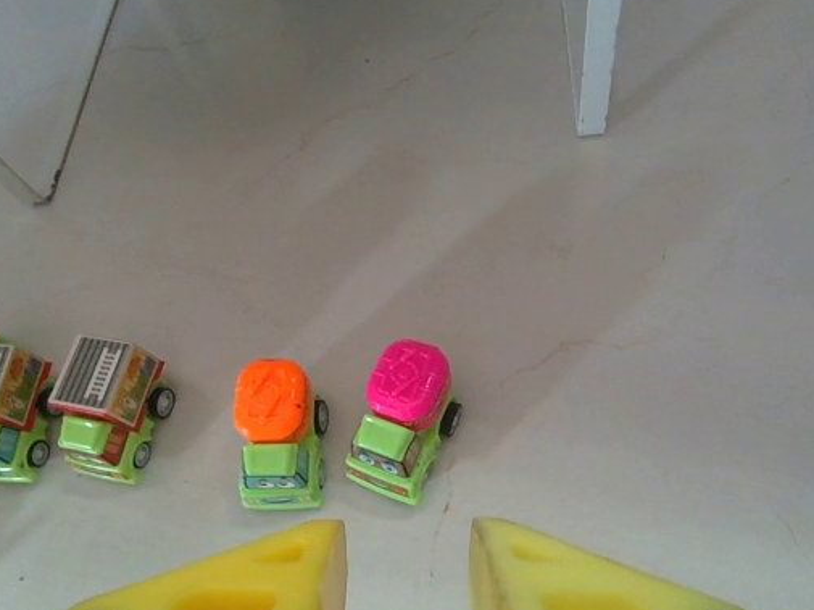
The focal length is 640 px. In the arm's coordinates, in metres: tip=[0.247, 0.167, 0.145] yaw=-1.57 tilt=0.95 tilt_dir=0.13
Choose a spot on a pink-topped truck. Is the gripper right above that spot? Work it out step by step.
Pink-topped truck: at (415, 412)
Going straight down, the gripper lands at: (477, 604)
Offset right in the picture ≈ -0.015 m
Offset up in the picture ≈ 0.056 m
Picture right, in the arm's axes = (cos(yaw), sin(yaw)) = (cos(-1.57), sin(-1.57)) = (0.001, -1.000)
Picture up, in the arm's axes = (-sin(yaw), cos(yaw)) = (1.000, 0.001)
Move = offset right × picture right + offset up × picture up = -0.015 × (0.001, -1.000) + 0.056 × (1.000, 0.001) = (0.056, 0.015) m
Goal = tip + move = (0.247, 0.167) + (0.056, 0.015) = (0.303, 0.182) m
Length of the move = √(0.056² + 0.015²) = 0.058 m
Lined up (within 0.02 m)? 0.058 ≥ 0.02, so no
